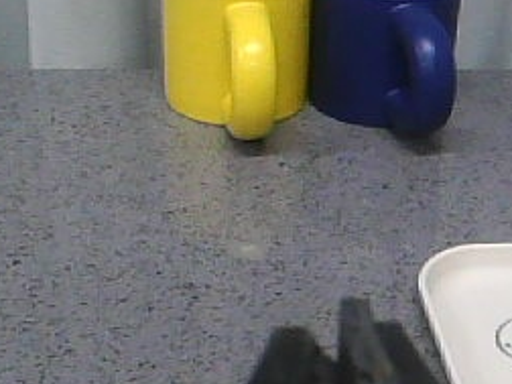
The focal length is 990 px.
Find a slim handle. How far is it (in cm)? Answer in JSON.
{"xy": [252, 102], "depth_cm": 52.8}
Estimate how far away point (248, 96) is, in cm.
52.5
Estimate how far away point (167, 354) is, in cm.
39.4
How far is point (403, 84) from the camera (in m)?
0.571
